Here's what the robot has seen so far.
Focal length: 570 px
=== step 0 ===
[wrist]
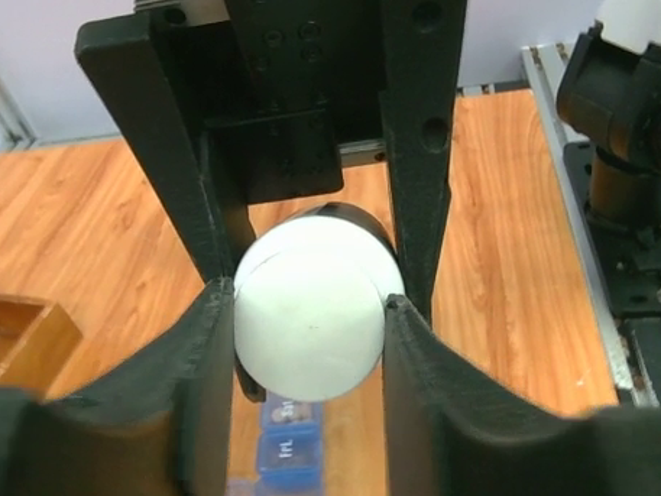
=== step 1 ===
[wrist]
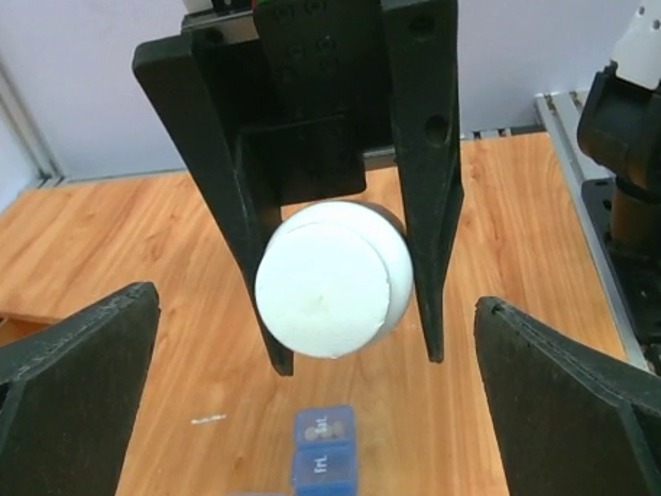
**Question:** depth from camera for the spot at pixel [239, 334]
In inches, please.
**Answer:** 19

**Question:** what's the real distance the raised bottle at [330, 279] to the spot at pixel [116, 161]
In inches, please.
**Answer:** 31

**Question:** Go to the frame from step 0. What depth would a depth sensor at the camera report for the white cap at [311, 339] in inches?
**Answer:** 5

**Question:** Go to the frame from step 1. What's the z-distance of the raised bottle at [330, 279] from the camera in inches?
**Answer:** 6

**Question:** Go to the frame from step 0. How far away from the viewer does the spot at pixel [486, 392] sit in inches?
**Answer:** 3

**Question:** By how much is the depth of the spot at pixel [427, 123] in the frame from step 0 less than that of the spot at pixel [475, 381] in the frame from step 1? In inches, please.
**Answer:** 10

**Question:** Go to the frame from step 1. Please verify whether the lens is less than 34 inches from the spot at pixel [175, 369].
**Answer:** yep

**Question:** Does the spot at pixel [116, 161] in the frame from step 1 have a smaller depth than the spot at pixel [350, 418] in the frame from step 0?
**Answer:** nope

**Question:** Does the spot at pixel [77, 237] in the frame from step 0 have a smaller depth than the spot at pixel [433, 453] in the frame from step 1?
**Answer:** nope

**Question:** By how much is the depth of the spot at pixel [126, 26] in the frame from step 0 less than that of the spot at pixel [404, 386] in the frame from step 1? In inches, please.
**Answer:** 11

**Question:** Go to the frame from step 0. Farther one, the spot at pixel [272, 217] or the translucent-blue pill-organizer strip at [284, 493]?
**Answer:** spot at pixel [272, 217]

